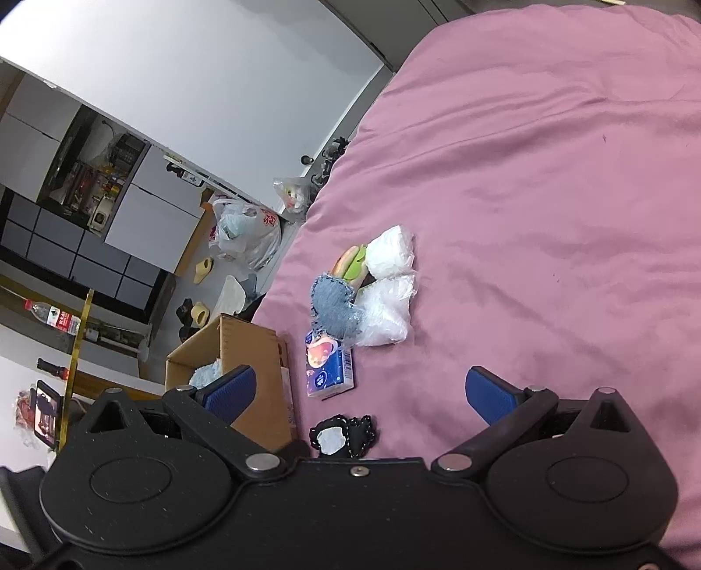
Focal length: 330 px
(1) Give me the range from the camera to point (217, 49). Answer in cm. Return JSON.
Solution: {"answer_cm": 88.5}
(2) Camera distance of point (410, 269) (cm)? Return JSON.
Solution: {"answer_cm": 28.0}
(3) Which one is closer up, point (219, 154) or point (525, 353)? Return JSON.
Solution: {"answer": "point (525, 353)"}
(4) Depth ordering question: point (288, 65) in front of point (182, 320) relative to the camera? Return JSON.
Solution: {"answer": true}
